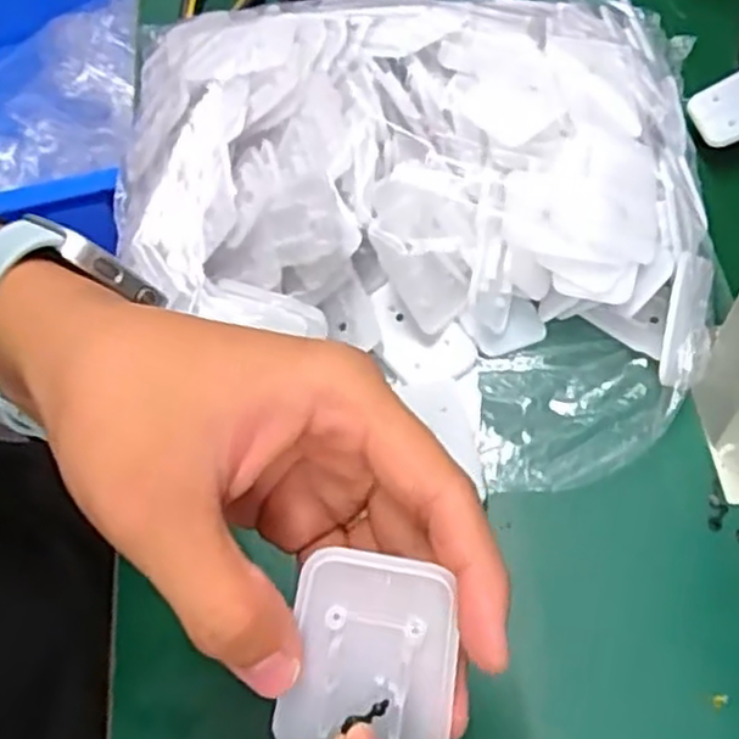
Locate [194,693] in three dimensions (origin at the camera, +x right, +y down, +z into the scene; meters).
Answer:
(-0.078, 0.148, 0.404)

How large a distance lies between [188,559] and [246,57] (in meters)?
0.37

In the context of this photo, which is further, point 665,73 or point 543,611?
point 665,73

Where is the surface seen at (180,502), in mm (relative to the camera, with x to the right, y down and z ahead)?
(-44, 31, 208)

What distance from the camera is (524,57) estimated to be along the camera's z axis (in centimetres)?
46.4

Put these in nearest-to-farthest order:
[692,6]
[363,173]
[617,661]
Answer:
[617,661] < [363,173] < [692,6]

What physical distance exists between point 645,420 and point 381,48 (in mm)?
253

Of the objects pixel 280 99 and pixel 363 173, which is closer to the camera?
pixel 363 173

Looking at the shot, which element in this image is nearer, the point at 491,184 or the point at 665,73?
the point at 491,184

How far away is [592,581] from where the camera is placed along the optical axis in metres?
0.40

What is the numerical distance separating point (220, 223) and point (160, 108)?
0.296 ft

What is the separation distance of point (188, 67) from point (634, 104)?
26.4 cm

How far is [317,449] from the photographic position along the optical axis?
0.757 feet

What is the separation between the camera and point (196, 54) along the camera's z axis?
0.51 metres

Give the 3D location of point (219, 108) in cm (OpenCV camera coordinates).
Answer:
(-8.2, -14.7, 47.2)

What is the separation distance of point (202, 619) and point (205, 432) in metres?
0.04

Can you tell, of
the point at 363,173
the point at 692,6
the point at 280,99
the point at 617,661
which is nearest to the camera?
the point at 617,661

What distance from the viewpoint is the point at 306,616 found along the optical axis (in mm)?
222

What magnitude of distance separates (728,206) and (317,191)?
262 mm

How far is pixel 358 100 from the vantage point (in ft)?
1.43

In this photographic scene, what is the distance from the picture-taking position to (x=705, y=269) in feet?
1.36

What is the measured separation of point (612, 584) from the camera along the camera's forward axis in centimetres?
40.1

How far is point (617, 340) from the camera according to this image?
44.5 cm
